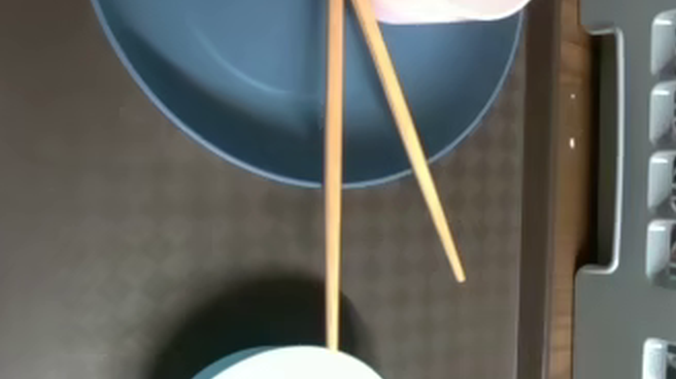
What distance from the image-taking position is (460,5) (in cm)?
28.6

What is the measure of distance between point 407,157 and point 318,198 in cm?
5.3

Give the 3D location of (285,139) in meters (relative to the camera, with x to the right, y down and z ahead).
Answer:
(-0.023, -0.024, 0.325)

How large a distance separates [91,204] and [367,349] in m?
0.153

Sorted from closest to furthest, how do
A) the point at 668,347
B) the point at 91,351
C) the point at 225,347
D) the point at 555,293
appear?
the point at 91,351 < the point at 225,347 < the point at 668,347 < the point at 555,293

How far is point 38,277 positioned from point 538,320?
27.1 cm

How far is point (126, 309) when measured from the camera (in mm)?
312

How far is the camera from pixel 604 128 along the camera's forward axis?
40.1cm

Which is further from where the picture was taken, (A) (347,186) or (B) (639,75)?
(B) (639,75)

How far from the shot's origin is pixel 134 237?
1.023 feet

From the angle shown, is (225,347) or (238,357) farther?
(225,347)

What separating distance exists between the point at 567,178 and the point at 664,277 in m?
0.087

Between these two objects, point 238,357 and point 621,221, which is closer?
point 238,357

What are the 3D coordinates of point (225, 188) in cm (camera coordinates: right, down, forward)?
(-5.1, 0.0, 32.6)

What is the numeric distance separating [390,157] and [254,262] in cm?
8.3

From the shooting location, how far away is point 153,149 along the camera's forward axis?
31.3 centimetres

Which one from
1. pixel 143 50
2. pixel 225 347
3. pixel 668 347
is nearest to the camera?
pixel 143 50

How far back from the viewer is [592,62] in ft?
1.352

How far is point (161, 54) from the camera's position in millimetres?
303

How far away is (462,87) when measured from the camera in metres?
0.336

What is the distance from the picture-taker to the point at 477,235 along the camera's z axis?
0.384 metres

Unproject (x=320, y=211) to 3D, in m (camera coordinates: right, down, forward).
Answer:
(-0.008, 0.011, 0.346)

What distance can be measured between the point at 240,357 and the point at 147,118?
112 mm
